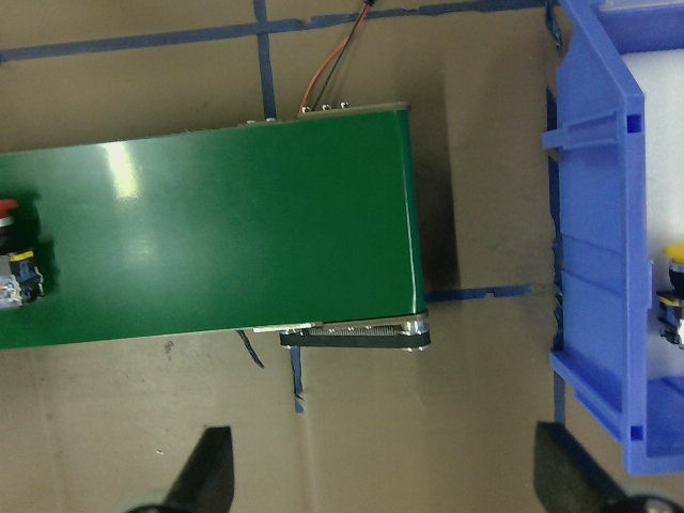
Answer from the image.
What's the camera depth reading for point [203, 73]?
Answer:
Roughly 42.1 centimeters.
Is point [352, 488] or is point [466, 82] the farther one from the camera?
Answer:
Point [352, 488].
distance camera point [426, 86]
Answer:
Roughly 41.3 centimeters.
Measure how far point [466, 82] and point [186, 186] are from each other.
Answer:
Roughly 24.1 centimeters.
